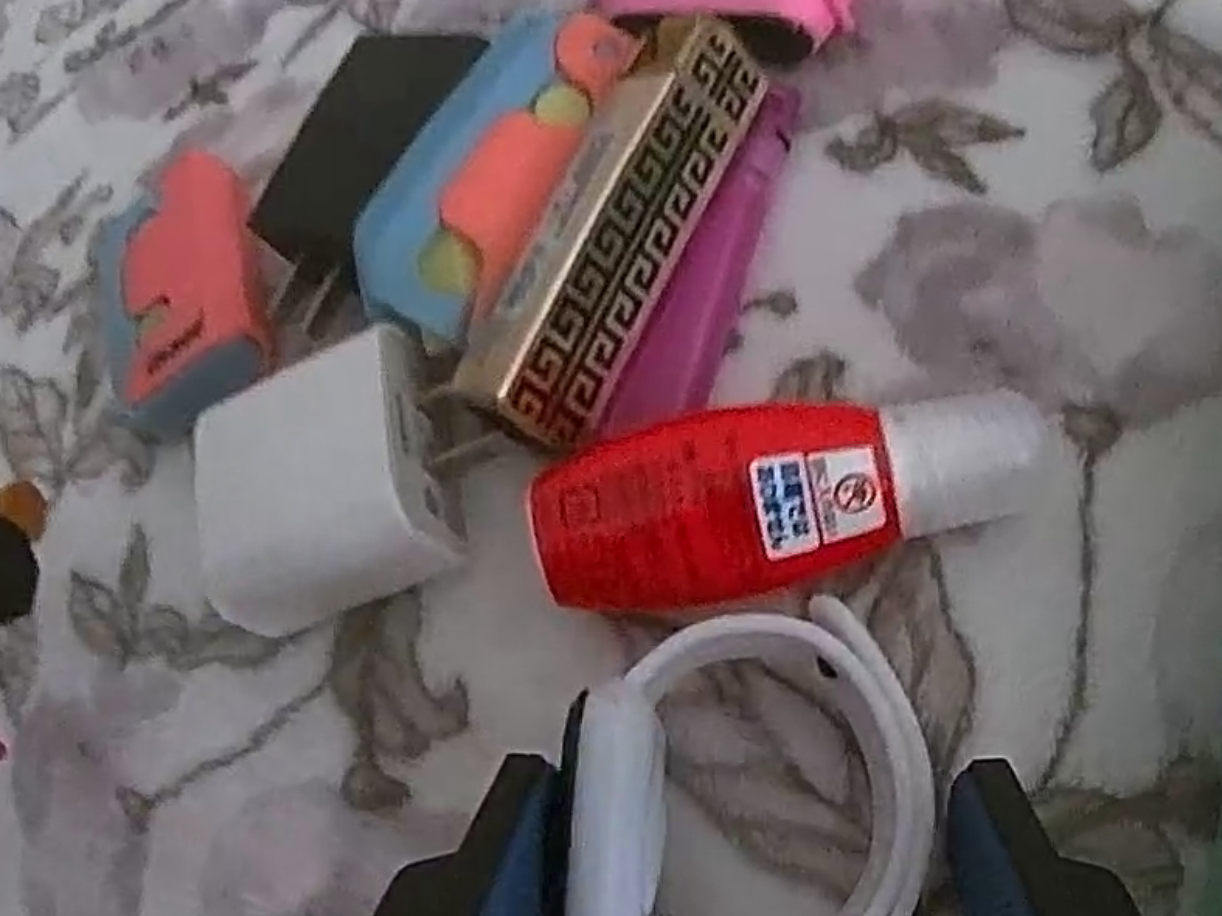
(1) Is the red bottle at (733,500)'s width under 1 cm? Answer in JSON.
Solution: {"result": false}
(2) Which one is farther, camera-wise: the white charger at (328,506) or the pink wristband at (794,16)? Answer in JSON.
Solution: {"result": "pink wristband"}
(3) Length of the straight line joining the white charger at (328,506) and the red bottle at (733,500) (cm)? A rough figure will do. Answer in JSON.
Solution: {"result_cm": 6}
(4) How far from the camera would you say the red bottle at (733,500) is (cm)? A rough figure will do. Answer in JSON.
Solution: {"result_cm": 13}
